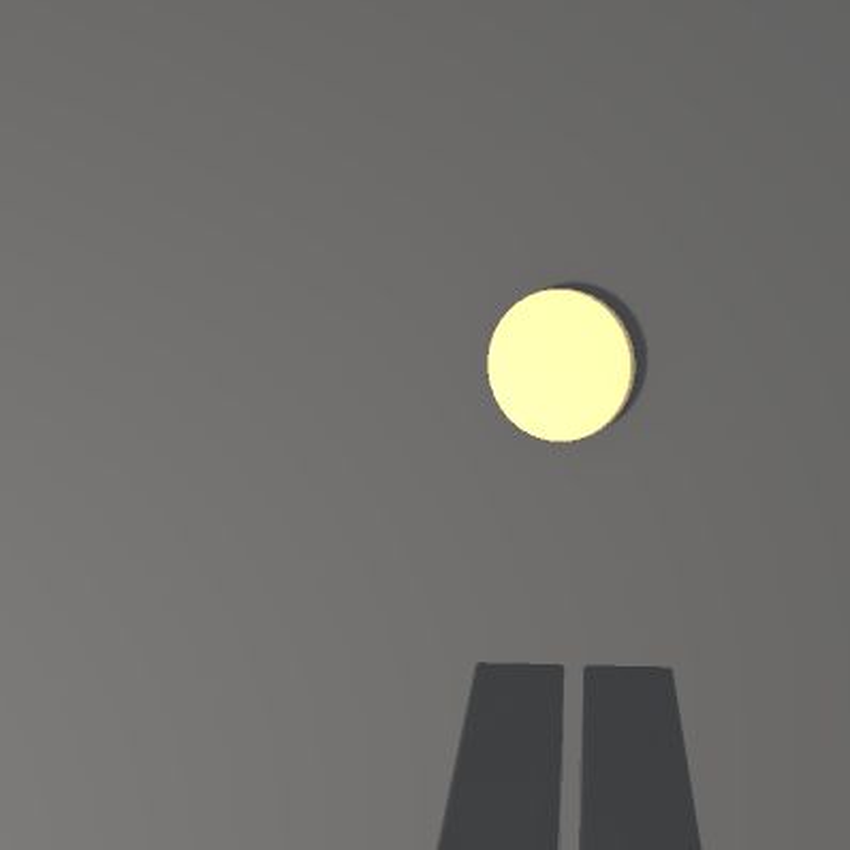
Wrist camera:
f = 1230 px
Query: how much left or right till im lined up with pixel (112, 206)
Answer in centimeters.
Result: With respect to the gripper tips, the lateral displacement of pixel (112, 206) is 7.2 cm to the left.
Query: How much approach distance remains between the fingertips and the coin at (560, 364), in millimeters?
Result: The forward distance from the fingertips along the gripper's pointing direction to the coin at (560, 364) is 57 mm.
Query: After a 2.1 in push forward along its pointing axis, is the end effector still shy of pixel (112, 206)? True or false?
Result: true
